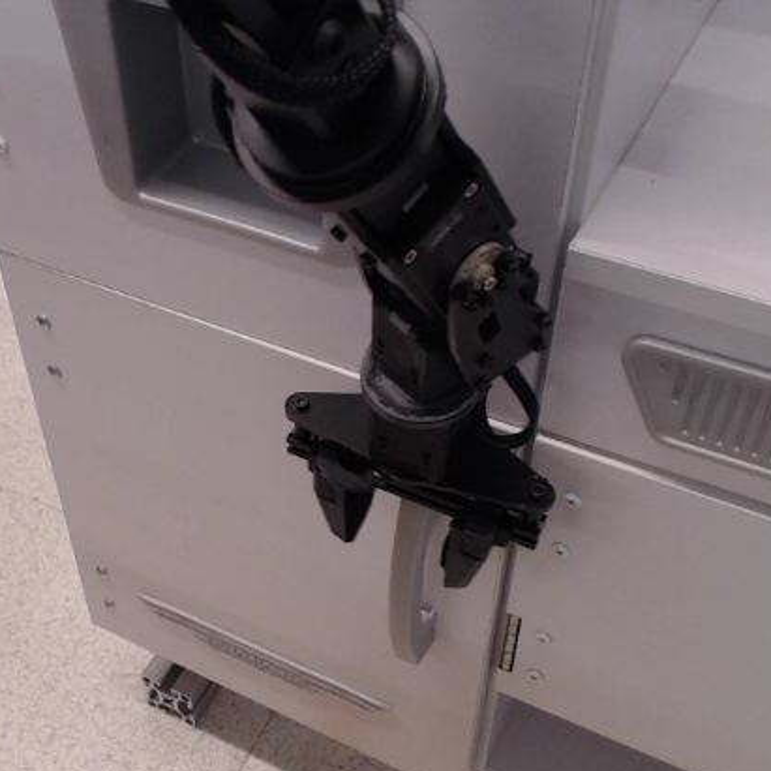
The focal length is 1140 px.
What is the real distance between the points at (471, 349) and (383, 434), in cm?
6.7
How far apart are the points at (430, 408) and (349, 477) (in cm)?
7.3
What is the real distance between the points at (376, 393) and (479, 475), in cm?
5.9
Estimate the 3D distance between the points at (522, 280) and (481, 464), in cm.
8.1
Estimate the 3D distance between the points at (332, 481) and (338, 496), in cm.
0.9
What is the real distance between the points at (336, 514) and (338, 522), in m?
0.006
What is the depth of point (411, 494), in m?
0.427
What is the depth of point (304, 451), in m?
0.440
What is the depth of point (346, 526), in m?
0.453
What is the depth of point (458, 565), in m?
0.433
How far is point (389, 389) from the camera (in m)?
0.370
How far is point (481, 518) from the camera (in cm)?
41.0
